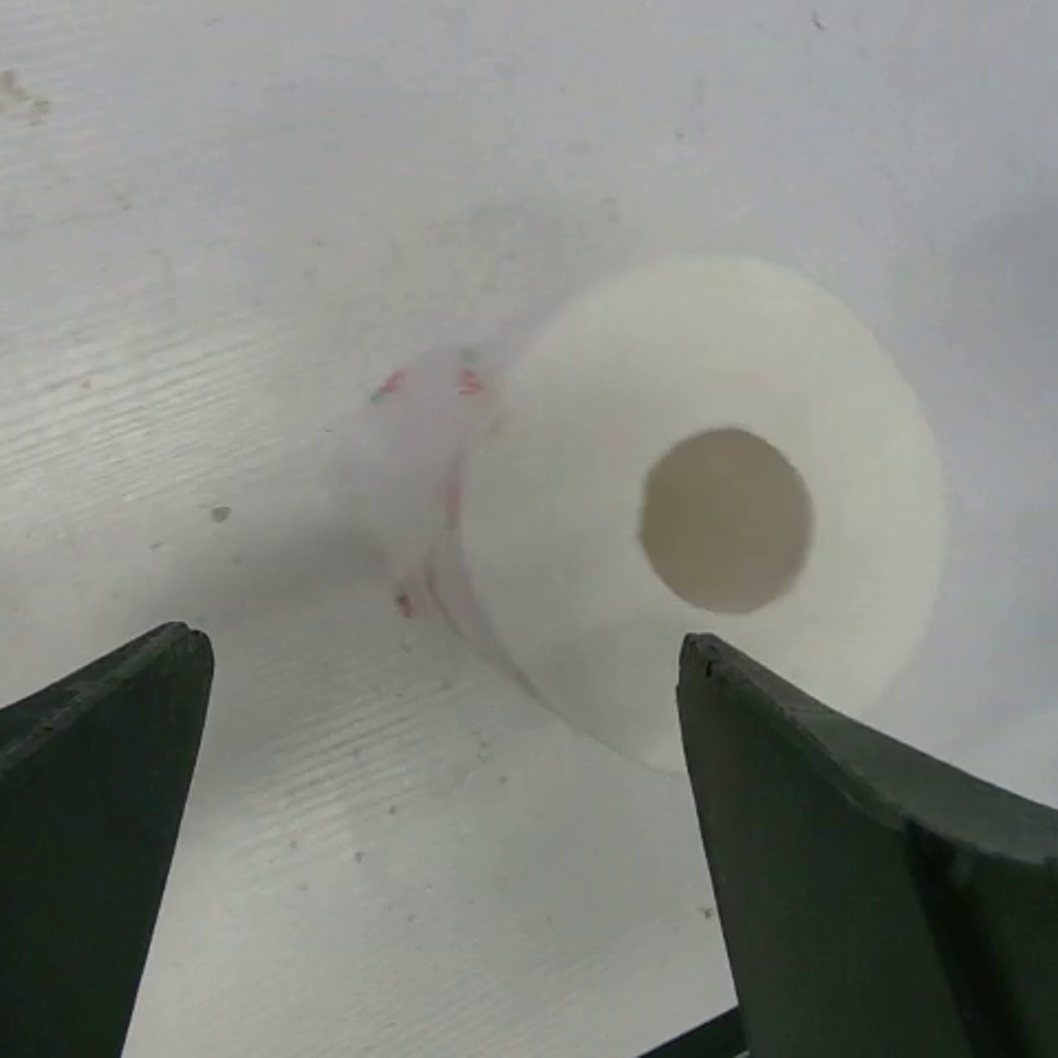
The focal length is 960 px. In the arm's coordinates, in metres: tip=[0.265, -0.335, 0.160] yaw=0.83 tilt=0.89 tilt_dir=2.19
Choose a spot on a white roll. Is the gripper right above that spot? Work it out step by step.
White roll: pixel (706, 468)
Where the gripper would land: (338, 587)
Gap right in the image ≈ 0.065 m
Gap up in the image ≈ 0.031 m
Image right, in the arm's axes = (cos(yaw), sin(yaw)) = (cos(0.83), sin(0.83)) = (0.675, 0.738)
Image up, in the arm's axes = (-sin(yaw), cos(yaw)) = (-0.738, 0.675)
Move = gap right × image right + gap up × image up = 0.065 × (0.675, 0.738) + 0.031 × (-0.738, 0.675) = (0.021, 0.069) m
Target = tip + move = (0.265, -0.335) + (0.021, 0.069) = (0.286, -0.266) m
Distance to move = √(0.021² + 0.069²) = 0.072 m
Lined up (within 0.02 m)? 0.072 ≥ 0.02, so no
